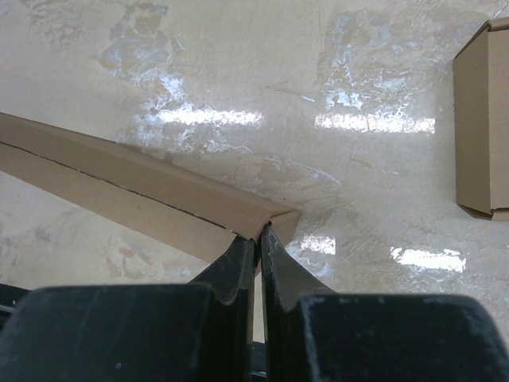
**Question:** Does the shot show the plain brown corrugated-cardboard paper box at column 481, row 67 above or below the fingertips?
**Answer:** above

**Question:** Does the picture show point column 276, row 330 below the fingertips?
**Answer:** yes

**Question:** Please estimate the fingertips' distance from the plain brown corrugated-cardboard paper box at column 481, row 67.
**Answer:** approx. 16.6 cm

